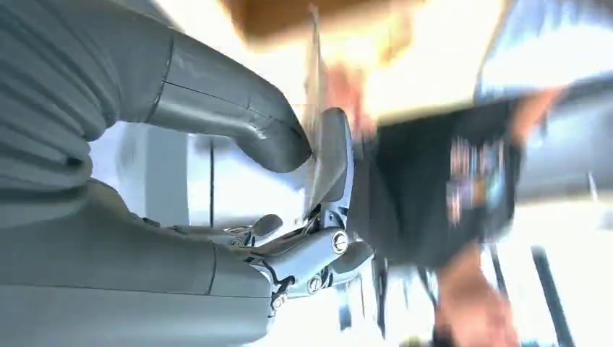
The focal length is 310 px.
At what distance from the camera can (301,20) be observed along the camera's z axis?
0.211m

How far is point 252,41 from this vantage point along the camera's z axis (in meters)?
0.216

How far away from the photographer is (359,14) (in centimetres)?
20.0

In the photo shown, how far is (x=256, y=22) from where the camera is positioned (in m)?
0.220

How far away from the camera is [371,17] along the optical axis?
19.8 cm

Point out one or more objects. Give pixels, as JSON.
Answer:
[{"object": "thin card", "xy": [316, 87]}]

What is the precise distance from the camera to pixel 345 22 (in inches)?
7.93
